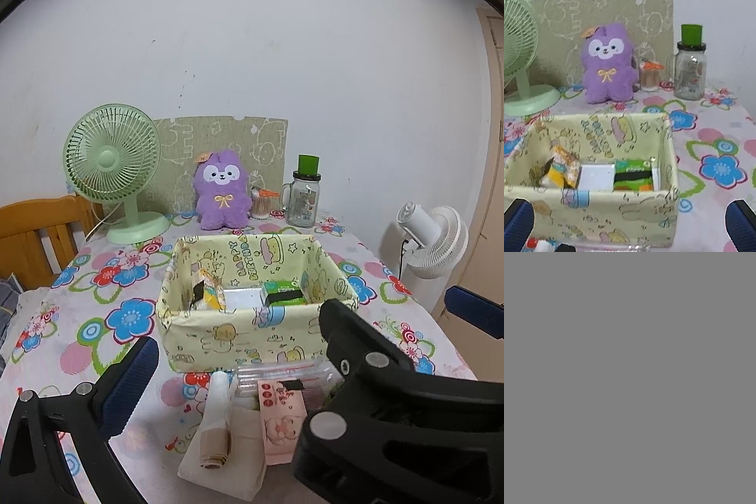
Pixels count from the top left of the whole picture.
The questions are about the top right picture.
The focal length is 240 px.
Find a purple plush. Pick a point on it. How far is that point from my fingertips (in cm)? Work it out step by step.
Where the fingertips would meet: pixel (630, 200), depth ~ 12.9 cm
Purple plush: pixel (609, 62), depth ~ 56.0 cm
Ahead = object depth - fingertip depth = 56.0 - 12.9 = 43.1 cm
Right of the fingertips ~ -4.8 cm
Down from the fingertips ~ -20.9 cm
Straight-line distance = sqrt(ahead**2 + right**2 + down**2) = sqrt(43.1**2 + (-4.8)**2 + (-20.9)**2) = 48.1 cm
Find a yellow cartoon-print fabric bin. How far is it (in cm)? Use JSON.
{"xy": [592, 218], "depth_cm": 22.6}
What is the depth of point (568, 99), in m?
0.628
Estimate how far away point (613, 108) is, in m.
0.562
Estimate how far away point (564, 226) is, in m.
0.236
